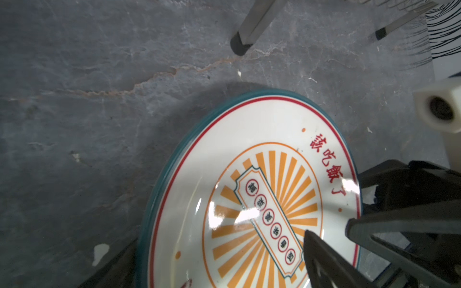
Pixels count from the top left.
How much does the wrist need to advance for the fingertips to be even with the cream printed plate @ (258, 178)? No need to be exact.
The cream printed plate @ (258, 178): 43 mm.
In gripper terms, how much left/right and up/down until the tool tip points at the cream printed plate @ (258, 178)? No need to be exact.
It needs 24 mm to the right and 8 mm up.
